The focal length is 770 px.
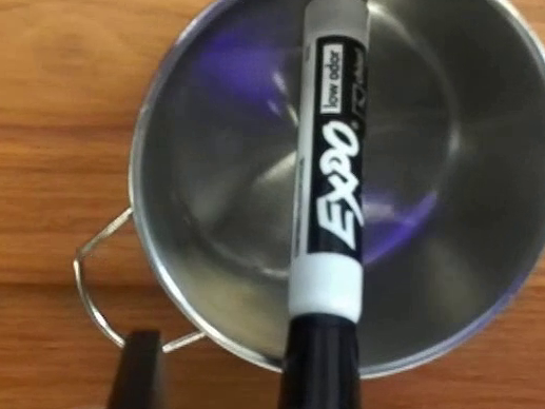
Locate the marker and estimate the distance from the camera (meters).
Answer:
(328, 191), 0.183 meters

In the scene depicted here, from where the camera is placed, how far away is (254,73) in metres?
0.23

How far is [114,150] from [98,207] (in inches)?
0.74

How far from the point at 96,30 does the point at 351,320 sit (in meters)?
0.12

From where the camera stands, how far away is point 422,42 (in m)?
0.21

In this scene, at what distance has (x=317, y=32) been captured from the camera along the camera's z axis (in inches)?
7.70

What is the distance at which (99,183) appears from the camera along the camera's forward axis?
24.1 cm

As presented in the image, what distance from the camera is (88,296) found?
0.25 m

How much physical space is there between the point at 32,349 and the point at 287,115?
0.371 ft

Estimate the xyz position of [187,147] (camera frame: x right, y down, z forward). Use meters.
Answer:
(-0.025, -0.017, 0.227)

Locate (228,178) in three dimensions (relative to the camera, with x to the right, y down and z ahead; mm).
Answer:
(-14, -8, 235)

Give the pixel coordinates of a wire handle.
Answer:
[80, 281]

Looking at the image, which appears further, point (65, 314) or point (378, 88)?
point (65, 314)

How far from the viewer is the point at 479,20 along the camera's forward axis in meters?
0.17

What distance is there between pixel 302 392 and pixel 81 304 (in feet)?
0.35

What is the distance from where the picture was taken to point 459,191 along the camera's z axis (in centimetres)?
21.4

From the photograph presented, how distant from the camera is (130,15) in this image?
0.23 metres

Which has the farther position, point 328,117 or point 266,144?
point 266,144

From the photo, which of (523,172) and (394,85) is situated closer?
(523,172)
